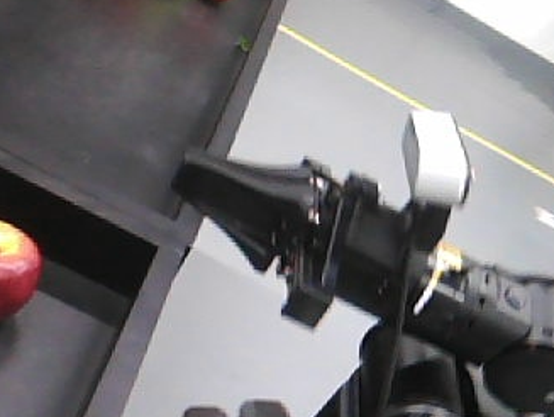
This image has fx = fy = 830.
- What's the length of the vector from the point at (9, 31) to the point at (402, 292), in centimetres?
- About 85.0 centimetres, straight-line.
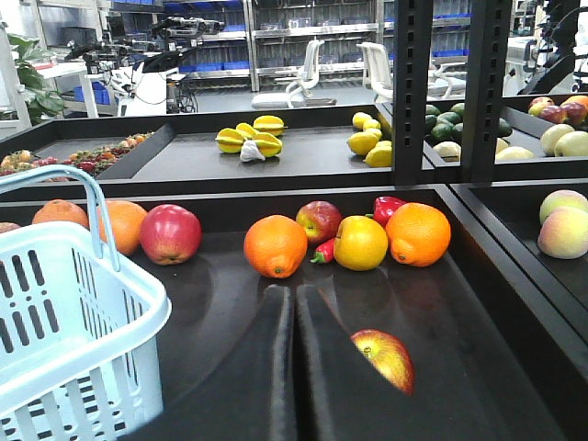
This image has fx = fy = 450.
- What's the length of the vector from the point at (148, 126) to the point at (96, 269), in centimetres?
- About 117.1 centimetres, straight-line.
